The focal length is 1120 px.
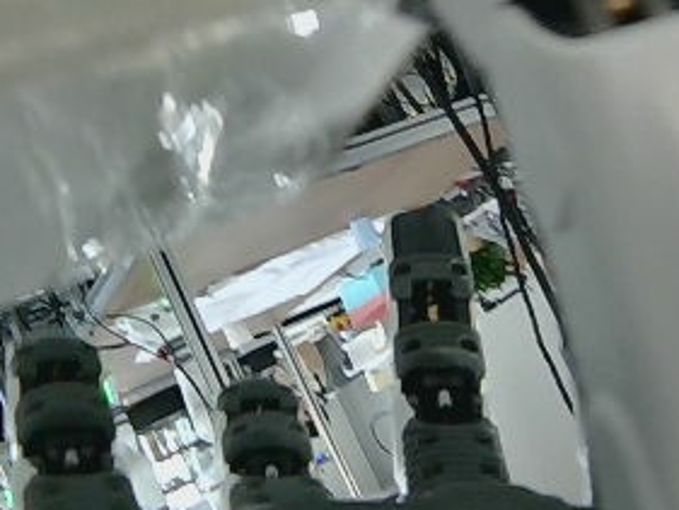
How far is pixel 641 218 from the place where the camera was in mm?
130

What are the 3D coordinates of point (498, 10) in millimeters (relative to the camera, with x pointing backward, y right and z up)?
(-159, 23, 35)

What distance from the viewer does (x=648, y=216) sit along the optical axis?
12.9cm

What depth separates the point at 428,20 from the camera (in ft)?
0.78

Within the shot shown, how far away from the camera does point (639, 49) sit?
0.424 ft

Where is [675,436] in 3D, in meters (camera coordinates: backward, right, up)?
(-0.129, 0.038, -0.020)

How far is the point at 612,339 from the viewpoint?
13.3 centimetres

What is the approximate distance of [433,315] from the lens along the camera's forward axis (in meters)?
0.28

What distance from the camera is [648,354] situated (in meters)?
0.13

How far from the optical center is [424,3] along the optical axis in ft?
0.76

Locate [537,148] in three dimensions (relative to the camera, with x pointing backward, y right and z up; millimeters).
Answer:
(-141, 25, 13)

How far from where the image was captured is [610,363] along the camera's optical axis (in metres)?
0.13
